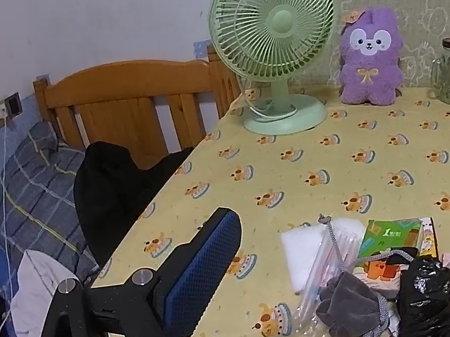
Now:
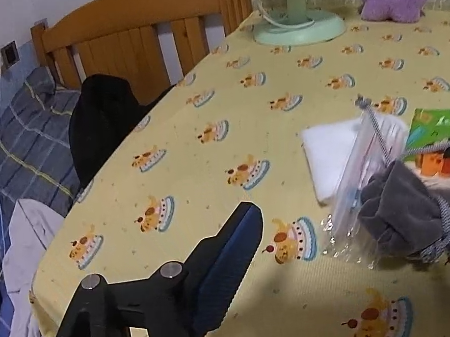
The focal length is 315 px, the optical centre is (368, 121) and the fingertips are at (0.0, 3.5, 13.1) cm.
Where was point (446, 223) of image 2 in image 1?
[383, 314]
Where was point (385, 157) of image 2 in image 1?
[341, 263]
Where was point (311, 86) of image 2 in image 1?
[292, 183]
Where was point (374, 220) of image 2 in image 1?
[326, 316]
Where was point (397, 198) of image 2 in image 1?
[342, 301]
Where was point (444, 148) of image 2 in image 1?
[386, 256]
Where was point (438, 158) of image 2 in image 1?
[381, 264]
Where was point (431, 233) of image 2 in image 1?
[368, 324]
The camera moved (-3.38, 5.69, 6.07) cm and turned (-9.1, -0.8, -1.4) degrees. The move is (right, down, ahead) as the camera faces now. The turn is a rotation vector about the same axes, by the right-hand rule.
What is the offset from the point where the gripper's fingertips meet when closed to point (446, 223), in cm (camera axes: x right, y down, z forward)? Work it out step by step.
Same point in image 1: (383, 314)
Lens distortion: large, but it mostly cancels out here
Without the rotation = (383, 314) rotated by (9.1, 0.8, 1.4) degrees = (382, 251)
Shift in x = 382 - 446 = -64 px
Pixels from centre = 382 - 368 = 14 px
Depth = (focal length × move right - pixels from centre × move ahead) / shift = (315 × (-3.38) - 14 × 6.07) / (-64) = (-1064.7 - 84.98) / (-64) = -1149.68 / (-64) = 18.0 cm
Right of the camera ≈ 4.8 cm
Down from the camera ≈ 6.2 cm
Offset = (right, down, depth) - fingertips = (4.8, 6.2, 18.0) - (0.0, 3.5, 13.1) = (4.8, 2.7, 4.9) cm
If I closed now, would that point be between the fingertips? no
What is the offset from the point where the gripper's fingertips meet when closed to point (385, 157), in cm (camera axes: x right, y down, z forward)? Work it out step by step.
Same point in image 1: (341, 263)
Lens distortion: too large to triangulate
Depth by eye ≈ 20.3 cm
Right of the camera = (x - centre x) × depth / focal length = (385 - 368) × 20.3 / 315 = 1.1 cm
Down from the camera = (y - centre y) × depth / focal length = (157 - 121) × 20.3 / 315 = 2.3 cm
Offset = (right, down, depth) - fingertips = (1.1, 2.3, 20.3) - (0.0, 3.5, 13.1) = (1.1, -1.2, 7.2) cm
If I closed now, would that point be between the fingertips? no
